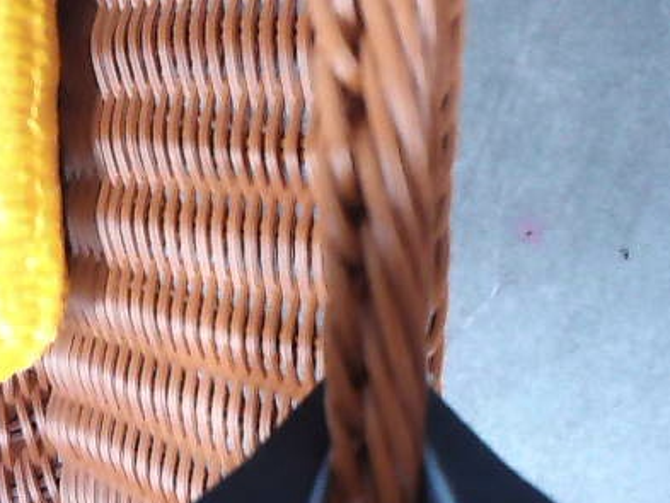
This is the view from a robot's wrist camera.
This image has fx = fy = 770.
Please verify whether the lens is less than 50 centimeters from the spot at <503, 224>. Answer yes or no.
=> Yes.
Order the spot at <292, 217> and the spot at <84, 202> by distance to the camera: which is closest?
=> spot at <292, 217>
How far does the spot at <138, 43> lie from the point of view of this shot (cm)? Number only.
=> 20.2
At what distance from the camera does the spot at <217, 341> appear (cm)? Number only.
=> 19.5
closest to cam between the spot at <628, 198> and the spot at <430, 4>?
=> spot at <430, 4>
